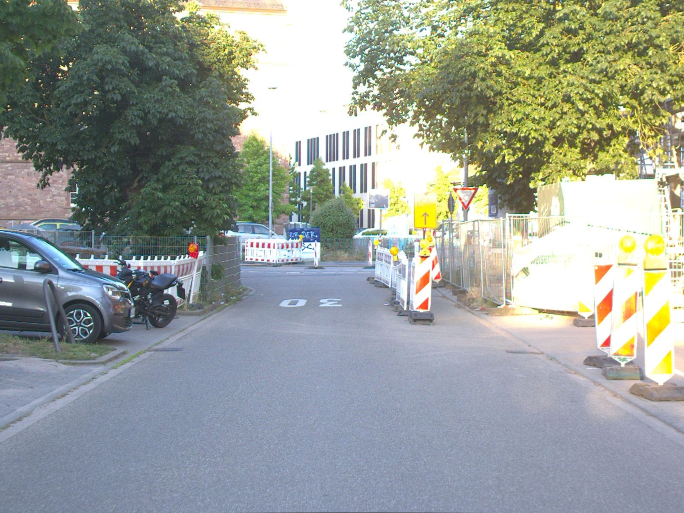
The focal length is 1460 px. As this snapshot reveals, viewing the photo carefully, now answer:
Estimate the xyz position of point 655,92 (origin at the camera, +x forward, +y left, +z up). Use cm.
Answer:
(3111, -667, 347)

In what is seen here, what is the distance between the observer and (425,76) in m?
32.4

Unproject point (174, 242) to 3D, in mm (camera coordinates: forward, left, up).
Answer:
(32876, 3757, 311)

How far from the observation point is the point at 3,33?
18.7 meters

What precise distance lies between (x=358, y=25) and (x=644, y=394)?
2054 centimetres

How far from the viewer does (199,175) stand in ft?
107

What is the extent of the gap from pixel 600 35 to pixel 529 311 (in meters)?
5.95

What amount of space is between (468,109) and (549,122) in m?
4.63

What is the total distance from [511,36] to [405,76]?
3.22 m

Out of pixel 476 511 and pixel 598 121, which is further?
pixel 598 121

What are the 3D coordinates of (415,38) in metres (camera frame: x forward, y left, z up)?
(32.18, -1.61, 4.77)

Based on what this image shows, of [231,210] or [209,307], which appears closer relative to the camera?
[209,307]

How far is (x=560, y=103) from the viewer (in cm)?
3131

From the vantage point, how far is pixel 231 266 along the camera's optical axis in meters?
33.0

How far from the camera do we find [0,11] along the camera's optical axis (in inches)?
702

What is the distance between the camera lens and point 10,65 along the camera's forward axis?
17.8 metres

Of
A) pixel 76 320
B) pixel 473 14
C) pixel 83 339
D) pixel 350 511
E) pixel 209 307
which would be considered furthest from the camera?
pixel 473 14

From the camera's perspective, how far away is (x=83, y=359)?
17.7 meters

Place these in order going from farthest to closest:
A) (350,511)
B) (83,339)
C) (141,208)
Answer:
(141,208), (83,339), (350,511)

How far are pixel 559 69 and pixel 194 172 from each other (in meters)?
8.33

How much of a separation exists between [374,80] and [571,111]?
5010mm

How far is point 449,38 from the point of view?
33520 millimetres

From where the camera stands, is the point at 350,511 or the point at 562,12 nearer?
the point at 350,511
